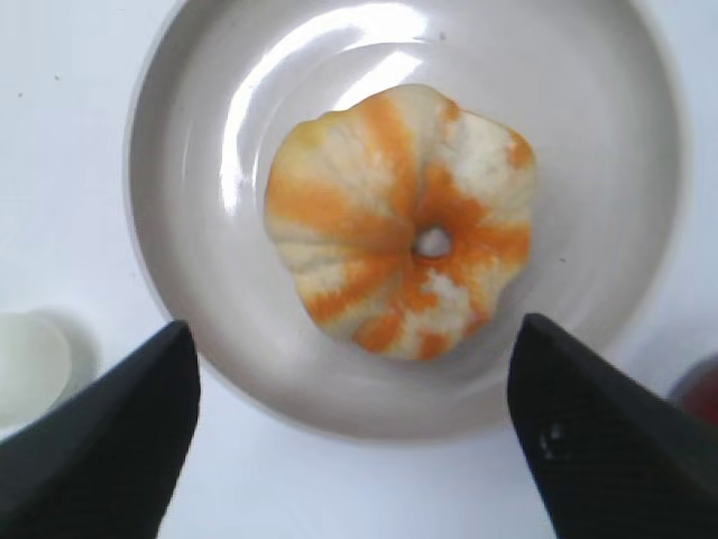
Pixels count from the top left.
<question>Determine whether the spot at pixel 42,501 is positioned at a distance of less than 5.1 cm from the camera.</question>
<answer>no</answer>
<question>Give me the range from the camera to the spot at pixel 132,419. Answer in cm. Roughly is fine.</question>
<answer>9 cm</answer>
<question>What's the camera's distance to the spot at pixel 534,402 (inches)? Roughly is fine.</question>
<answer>4 in</answer>
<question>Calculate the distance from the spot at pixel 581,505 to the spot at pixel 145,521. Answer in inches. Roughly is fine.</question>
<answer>3 in</answer>
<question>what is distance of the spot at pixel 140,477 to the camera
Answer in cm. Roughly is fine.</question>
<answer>9 cm</answer>
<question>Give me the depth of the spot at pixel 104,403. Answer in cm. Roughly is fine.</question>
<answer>9 cm</answer>
